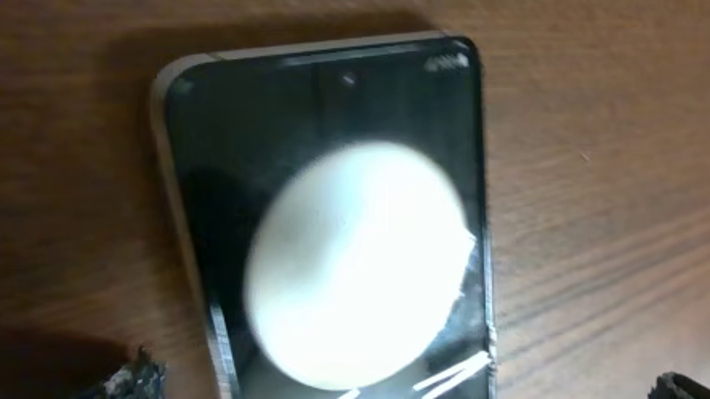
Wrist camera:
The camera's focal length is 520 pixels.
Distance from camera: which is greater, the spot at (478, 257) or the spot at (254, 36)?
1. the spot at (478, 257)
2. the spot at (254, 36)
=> 1
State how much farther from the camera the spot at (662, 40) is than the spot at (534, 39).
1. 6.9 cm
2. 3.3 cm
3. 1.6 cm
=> 2
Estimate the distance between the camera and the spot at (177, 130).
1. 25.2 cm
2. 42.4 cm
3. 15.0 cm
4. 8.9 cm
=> 4
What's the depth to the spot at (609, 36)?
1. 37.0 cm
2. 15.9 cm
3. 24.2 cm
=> 2
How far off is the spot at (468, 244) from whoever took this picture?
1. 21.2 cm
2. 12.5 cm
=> 2
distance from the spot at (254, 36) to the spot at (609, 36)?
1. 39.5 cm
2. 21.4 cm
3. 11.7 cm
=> 3
